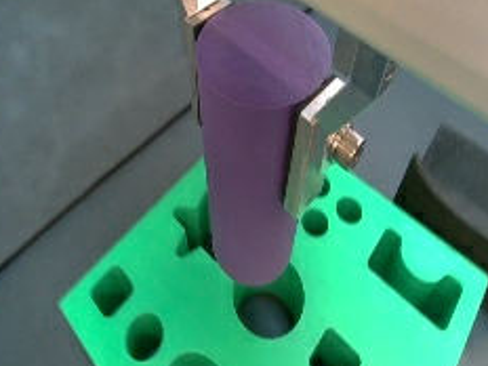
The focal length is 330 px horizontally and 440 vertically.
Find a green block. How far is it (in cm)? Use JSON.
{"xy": [381, 312], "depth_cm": 23.3}
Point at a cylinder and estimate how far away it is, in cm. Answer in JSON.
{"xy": [257, 62], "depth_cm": 11.6}
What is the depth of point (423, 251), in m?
0.255
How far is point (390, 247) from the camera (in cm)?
27.3
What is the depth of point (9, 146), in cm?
31.0
